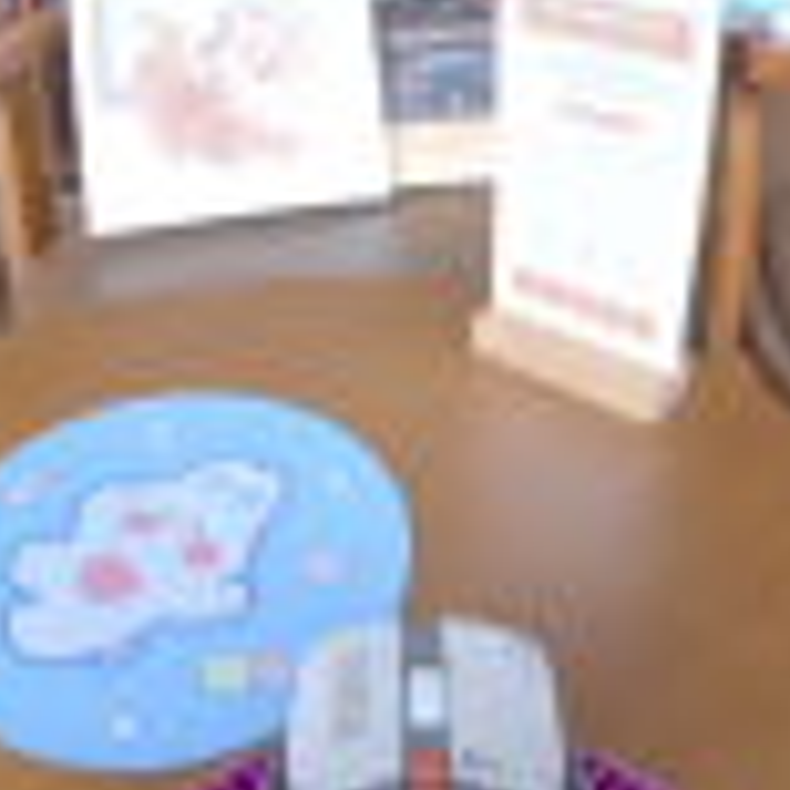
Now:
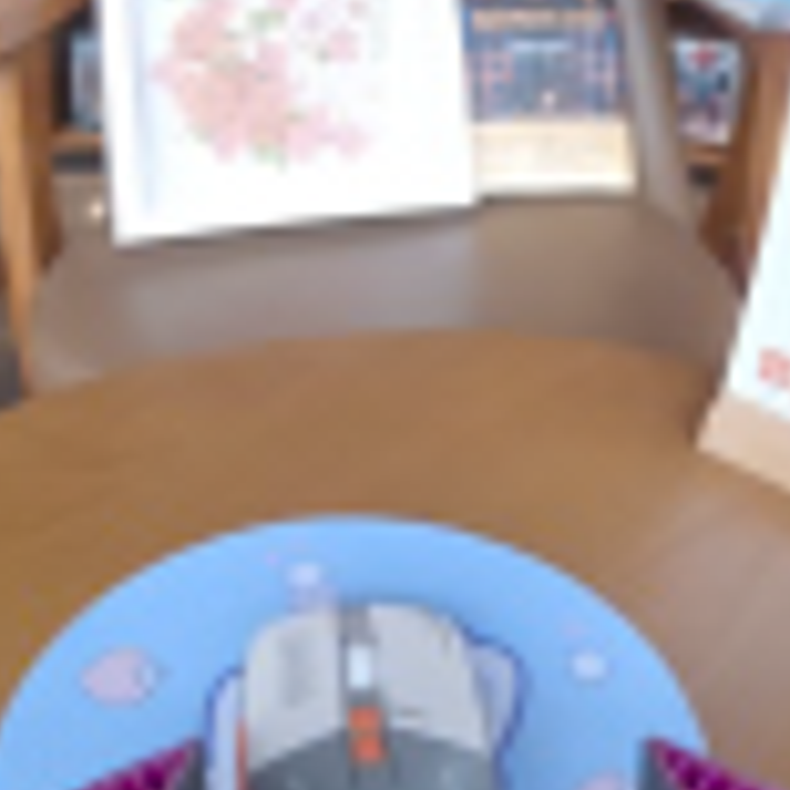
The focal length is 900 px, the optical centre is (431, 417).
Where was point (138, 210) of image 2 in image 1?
[108, 209]
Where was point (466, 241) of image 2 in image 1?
[386, 226]
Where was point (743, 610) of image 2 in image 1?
[471, 452]
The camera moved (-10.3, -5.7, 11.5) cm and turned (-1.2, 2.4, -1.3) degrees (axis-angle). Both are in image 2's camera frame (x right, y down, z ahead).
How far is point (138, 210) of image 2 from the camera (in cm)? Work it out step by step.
Same point in image 1: (108, 209)
Lens distortion: too large to triangulate
Estimated depth ≈ 63.5 cm
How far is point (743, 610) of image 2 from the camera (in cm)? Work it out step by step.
Same point in image 1: (471, 452)
Lens distortion: too large to triangulate
Estimated depth ≈ 28.1 cm
